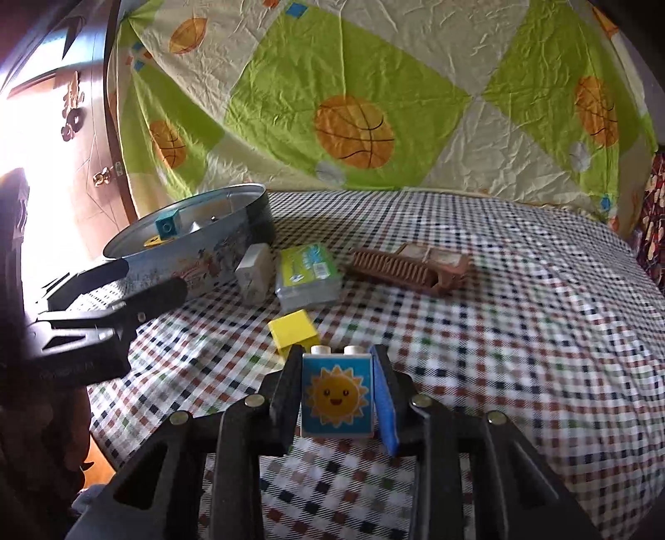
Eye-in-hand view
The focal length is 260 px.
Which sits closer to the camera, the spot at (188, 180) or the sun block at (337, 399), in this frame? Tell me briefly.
That's the sun block at (337, 399).

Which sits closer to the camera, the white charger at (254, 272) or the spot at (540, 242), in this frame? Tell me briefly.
That's the white charger at (254, 272).

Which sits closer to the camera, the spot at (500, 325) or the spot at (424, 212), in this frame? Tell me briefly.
That's the spot at (500, 325).

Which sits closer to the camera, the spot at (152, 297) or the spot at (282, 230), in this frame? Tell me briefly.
That's the spot at (152, 297).

